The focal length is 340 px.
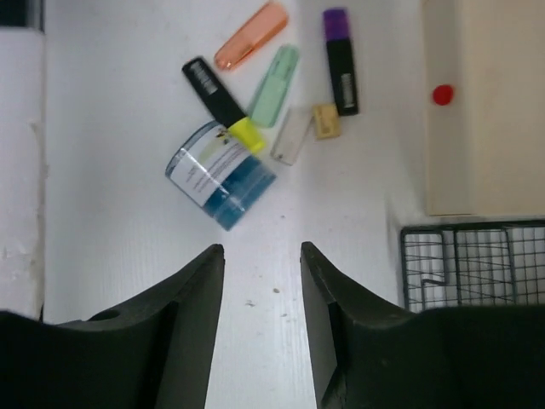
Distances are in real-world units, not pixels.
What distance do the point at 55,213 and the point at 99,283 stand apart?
7.3cm

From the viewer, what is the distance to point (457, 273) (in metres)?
0.342

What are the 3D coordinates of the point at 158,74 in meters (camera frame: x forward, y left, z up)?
(0.314, 0.108, 0.124)

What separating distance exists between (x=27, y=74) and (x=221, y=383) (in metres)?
0.329

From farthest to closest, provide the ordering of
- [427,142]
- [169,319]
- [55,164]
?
1. [427,142]
2. [55,164]
3. [169,319]

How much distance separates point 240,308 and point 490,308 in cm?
29.7

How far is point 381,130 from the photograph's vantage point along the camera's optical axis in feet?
1.122

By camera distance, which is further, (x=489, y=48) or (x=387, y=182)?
(x=387, y=182)

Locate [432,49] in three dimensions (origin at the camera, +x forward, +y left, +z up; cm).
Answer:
(33.0, -15.6, 15.6)

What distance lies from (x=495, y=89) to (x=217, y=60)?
0.235m

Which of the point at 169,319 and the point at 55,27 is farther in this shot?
the point at 55,27

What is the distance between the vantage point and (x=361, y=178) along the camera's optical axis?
1.105ft

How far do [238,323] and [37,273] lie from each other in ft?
0.597

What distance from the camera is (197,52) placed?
12.59 inches

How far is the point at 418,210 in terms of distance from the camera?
34.3 cm

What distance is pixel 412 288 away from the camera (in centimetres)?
33.5

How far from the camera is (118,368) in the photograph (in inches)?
2.08

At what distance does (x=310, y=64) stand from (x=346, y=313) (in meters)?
0.312

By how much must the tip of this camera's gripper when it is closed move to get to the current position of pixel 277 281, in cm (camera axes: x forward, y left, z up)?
(17.0, -0.8, -5.1)

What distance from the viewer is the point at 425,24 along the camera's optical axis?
342 mm

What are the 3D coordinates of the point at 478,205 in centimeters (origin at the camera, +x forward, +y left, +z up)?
(27.1, -16.6, 0.1)

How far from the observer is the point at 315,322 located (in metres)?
0.093

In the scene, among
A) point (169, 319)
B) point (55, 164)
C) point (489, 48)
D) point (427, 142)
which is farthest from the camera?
point (427, 142)

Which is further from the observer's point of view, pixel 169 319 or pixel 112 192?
pixel 112 192

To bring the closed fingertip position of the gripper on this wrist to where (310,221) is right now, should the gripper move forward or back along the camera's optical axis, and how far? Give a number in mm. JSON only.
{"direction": "forward", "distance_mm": 178}

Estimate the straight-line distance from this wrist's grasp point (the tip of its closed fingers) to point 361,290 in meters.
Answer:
0.065

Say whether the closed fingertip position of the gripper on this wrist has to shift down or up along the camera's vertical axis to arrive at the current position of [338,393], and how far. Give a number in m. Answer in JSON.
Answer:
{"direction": "down", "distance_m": 0.019}
